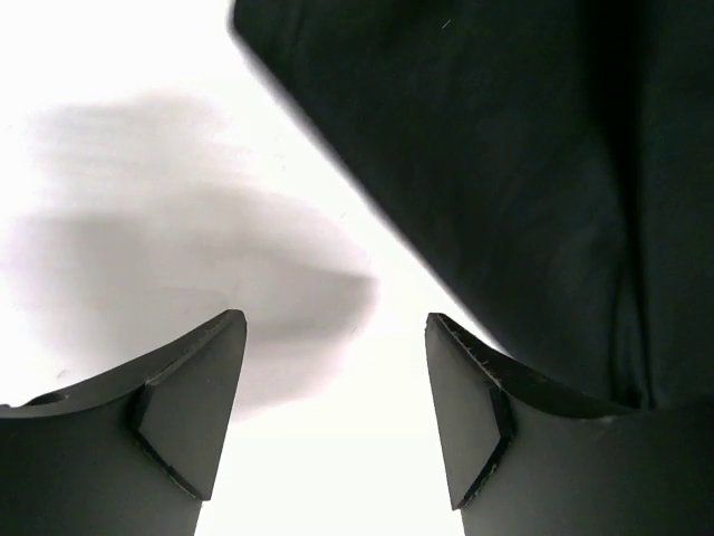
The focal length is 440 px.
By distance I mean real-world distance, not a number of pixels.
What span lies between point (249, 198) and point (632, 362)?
24.9 centimetres

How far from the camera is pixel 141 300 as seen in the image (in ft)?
0.498

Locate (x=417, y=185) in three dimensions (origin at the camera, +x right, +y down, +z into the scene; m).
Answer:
(0.026, -0.032, 0.164)

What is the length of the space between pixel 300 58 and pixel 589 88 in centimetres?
11.4

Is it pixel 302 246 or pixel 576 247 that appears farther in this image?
pixel 576 247

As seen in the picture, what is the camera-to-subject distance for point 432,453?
25.3 centimetres

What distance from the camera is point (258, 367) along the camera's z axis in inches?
7.16

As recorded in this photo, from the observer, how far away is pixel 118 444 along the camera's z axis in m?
0.072

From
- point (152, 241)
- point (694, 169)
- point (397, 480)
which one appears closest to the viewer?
point (152, 241)

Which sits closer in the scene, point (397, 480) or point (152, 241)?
point (152, 241)

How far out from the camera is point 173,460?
3.67 inches

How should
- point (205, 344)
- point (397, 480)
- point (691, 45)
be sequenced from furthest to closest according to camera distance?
point (397, 480)
point (691, 45)
point (205, 344)

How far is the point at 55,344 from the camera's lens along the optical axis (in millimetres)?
150

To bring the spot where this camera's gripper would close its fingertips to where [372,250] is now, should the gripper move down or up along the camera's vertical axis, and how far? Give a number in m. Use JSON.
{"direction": "up", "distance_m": 0.025}

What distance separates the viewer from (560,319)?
9.05 inches

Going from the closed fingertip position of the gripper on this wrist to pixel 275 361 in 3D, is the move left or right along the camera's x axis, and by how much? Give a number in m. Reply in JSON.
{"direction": "left", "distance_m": 0.025}

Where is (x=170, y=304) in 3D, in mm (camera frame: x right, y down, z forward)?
(-64, 11, 156)

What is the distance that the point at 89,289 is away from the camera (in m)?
0.144

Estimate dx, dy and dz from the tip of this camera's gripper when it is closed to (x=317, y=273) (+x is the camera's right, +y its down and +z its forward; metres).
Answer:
(-0.007, -0.016, 0.020)

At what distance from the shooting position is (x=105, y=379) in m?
0.088

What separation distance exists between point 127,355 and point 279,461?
9.5 cm

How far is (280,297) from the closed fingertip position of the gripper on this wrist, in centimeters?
3.0

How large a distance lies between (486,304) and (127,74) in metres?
0.169

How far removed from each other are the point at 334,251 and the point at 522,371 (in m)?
0.090

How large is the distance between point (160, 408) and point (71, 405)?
0.019 meters

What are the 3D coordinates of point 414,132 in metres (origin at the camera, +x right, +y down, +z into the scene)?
(0.023, -0.049, 0.154)

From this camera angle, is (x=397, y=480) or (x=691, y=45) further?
(x=397, y=480)
